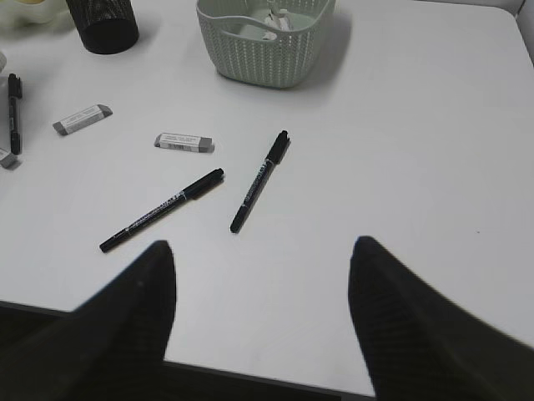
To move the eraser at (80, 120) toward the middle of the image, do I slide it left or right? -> Right.
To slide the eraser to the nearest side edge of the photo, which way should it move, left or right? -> Left.
